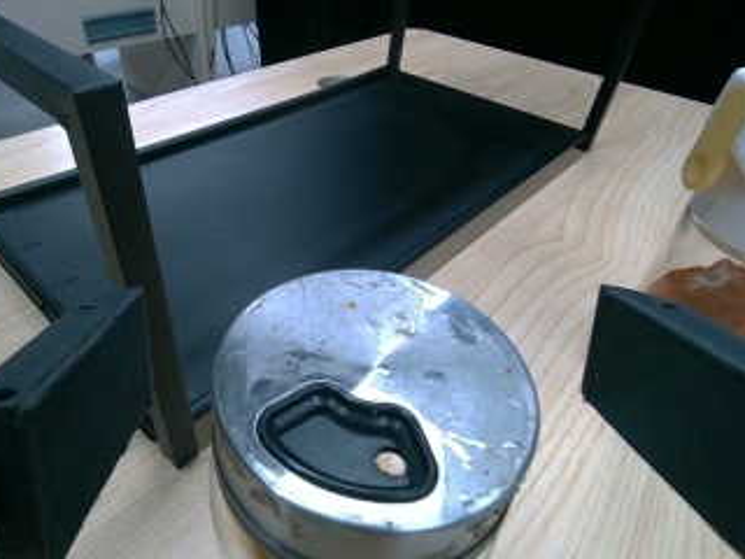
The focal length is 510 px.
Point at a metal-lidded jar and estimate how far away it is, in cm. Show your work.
Location: (375, 401)
Edges: (214, 412), (535, 417)
Apparent size = √((535 − 214)² + (417 − 412)²) = 321 px
Real size ≈ 5.7 cm
Depth = focal length × real size ÷ apparent size = 510 × 5.7 ÷ 321 = 9.1 cm
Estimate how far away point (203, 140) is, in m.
0.395
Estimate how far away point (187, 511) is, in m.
0.184
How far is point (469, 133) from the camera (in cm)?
42.9
